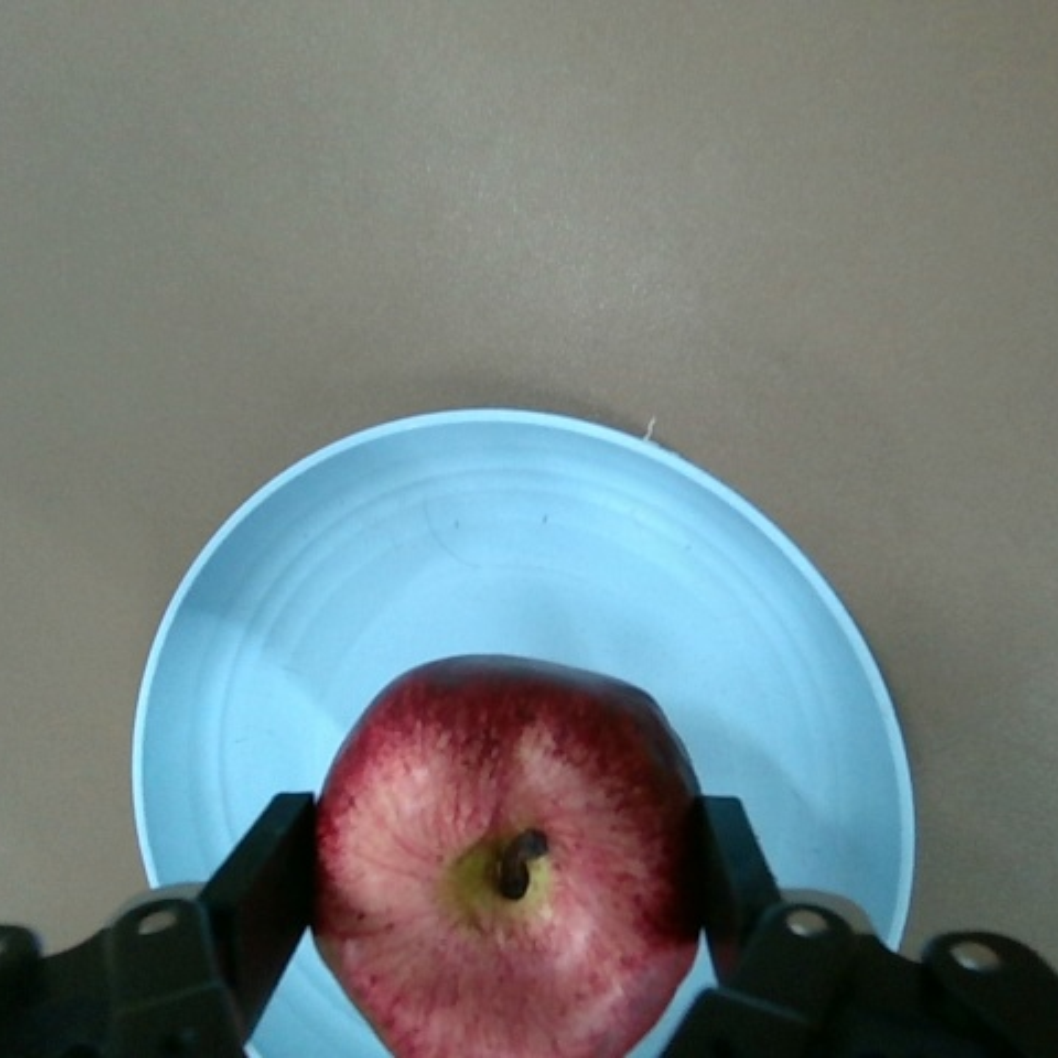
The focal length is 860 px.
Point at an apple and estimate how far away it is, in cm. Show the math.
Position in the image: (505, 909)
Endpoints: (318, 856), (691, 856)
Size in the image = 691 - 318 = 373 px
True size ≈ 6.1 cm
Distance from the camera = focal length · true size / size in the image = 860 · 6.1 / 373 = 14.1 cm
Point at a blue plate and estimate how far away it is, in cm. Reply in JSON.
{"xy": [532, 534], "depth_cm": 22.3}
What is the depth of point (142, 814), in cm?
23.2
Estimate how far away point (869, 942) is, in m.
0.115
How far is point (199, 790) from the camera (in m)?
0.238
